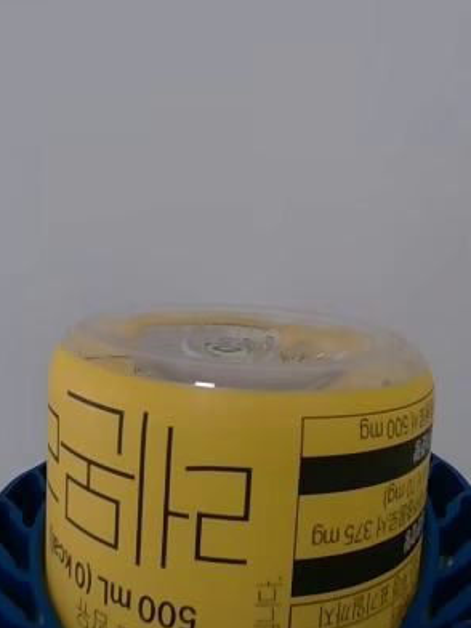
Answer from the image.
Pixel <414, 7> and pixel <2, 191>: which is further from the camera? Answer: pixel <2, 191>
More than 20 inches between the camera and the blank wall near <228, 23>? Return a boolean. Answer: False
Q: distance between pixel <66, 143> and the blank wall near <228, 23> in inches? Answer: 4.2
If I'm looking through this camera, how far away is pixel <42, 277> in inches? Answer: 13.8
